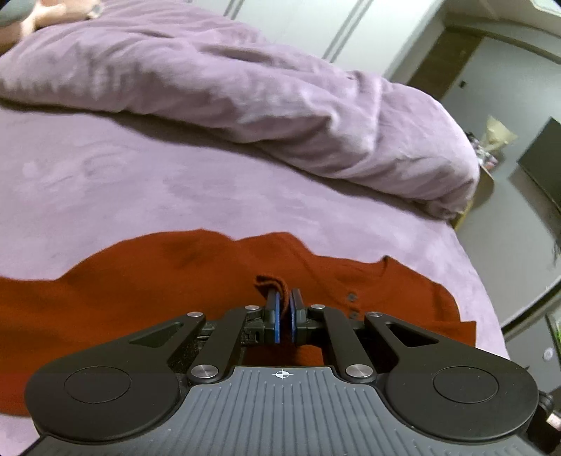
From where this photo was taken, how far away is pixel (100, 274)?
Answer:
18.1 centimeters
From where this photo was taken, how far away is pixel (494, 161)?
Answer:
144.4 centimeters
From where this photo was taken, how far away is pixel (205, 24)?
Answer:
63.0 centimeters
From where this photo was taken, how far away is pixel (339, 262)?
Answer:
31.8 centimeters
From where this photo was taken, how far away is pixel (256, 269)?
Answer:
23.4 centimeters
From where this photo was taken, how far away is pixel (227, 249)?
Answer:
23.3 centimeters
